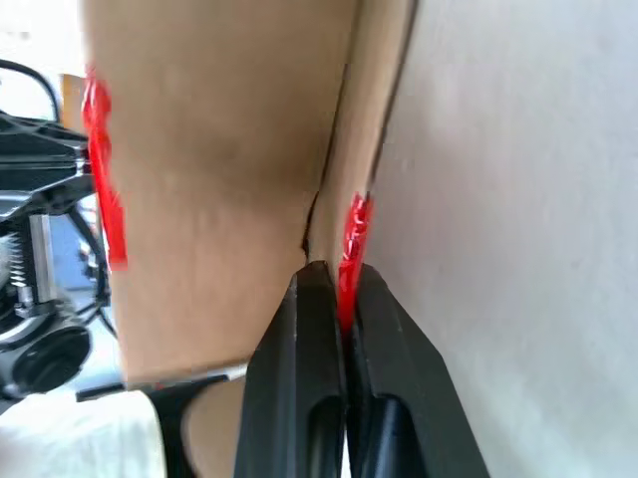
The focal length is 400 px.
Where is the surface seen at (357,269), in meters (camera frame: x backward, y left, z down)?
(-0.070, -0.008, 0.006)

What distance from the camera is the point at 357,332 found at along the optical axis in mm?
64

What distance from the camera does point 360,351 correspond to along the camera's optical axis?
0.206 ft

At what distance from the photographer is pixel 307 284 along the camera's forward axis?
0.07m

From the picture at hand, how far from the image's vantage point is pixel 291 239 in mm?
117

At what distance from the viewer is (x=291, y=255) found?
0.381 feet

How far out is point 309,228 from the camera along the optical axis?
0.12 metres

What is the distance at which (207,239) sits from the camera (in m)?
0.10

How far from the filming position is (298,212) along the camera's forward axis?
0.12 meters

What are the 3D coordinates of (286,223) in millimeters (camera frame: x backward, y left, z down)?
(-117, 8, -4)

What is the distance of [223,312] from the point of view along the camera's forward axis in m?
0.11

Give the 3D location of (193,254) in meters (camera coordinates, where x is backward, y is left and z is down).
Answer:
(-0.101, 0.031, 0.004)
